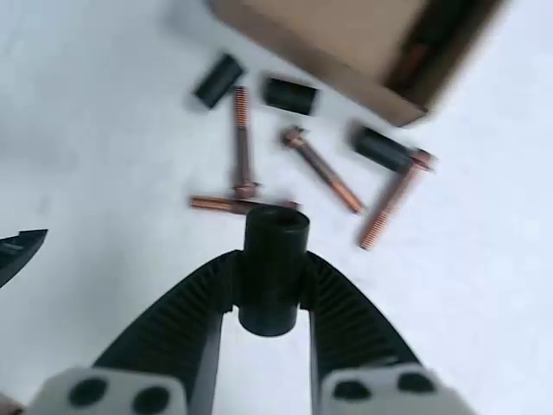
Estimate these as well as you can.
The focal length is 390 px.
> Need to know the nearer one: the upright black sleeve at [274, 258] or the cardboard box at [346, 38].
upright black sleeve
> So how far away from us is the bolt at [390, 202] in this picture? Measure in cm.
25.5
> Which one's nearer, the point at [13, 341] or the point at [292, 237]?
point at [292, 237]
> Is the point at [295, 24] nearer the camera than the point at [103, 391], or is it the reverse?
point at [103, 391]
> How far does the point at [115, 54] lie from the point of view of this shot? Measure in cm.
25.6
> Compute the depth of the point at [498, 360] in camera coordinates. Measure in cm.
26.9
